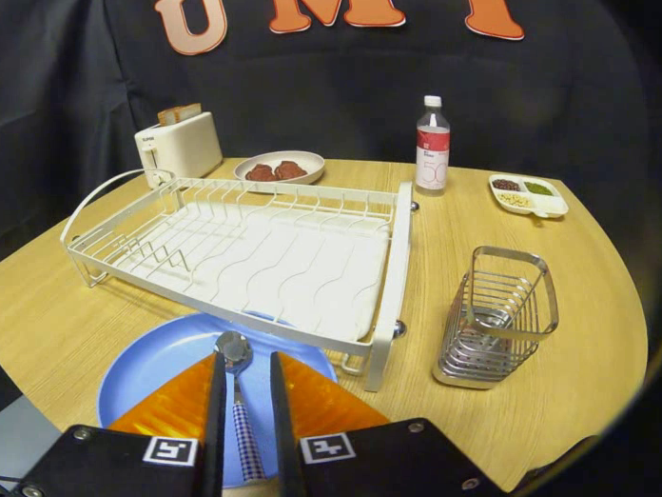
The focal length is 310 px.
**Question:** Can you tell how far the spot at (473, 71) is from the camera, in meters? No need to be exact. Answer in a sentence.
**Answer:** The estimated depth of the spot at (473, 71) from the camera is 0.55 m.

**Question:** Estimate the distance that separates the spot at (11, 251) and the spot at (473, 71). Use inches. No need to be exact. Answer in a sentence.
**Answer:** The vector from the spot at (11, 251) to the spot at (473, 71) has a length of 56 in.

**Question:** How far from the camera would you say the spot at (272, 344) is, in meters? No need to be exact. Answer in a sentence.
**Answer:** The depth of the spot at (272, 344) is 0.26 m.

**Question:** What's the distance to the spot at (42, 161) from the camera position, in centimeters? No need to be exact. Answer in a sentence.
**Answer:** The estimated depth of the spot at (42, 161) from the camera is 62 cm.

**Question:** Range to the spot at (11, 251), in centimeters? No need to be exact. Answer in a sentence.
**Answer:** The depth of the spot at (11, 251) is 60 cm.

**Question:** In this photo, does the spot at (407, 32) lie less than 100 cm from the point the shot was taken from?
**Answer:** Yes

